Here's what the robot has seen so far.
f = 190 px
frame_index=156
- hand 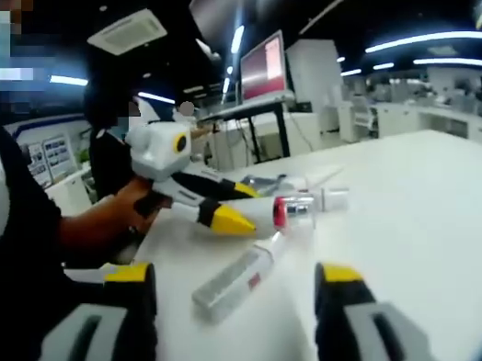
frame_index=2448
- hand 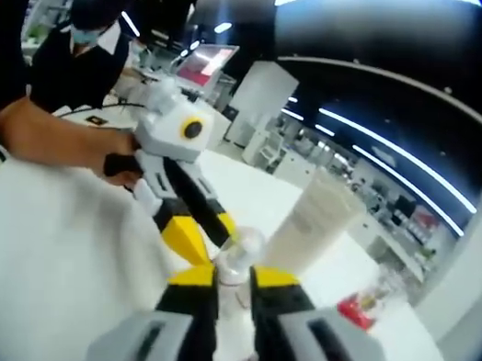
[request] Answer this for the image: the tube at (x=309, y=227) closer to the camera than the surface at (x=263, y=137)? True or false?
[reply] True.
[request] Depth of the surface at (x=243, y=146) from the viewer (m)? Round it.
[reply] It's roughly 5.1 m from the lens.
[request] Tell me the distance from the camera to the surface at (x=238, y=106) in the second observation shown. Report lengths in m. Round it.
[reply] Maybe 4.8 m.
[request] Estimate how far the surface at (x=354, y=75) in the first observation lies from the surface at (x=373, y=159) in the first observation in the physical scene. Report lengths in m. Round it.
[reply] The distance is about 5.7 m.
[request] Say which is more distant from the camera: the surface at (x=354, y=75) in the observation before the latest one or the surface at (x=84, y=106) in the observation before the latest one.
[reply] the surface at (x=354, y=75) in the observation before the latest one
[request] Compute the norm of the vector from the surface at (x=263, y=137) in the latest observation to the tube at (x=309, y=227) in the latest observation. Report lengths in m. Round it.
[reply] I get 3.8 m.
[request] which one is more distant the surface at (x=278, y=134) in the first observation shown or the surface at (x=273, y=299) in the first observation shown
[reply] the surface at (x=278, y=134) in the first observation shown
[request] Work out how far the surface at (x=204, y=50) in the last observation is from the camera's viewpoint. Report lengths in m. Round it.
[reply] Somewhere near 0.8 m.
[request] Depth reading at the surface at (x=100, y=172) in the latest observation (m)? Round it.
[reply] 0.2 m or so.
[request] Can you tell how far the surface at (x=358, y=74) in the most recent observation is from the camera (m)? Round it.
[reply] Roughly 2.6 m.
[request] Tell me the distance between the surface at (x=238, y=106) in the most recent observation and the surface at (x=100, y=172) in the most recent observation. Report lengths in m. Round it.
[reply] Around 5.0 m, point to point.
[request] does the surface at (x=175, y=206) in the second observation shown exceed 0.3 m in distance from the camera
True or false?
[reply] False.
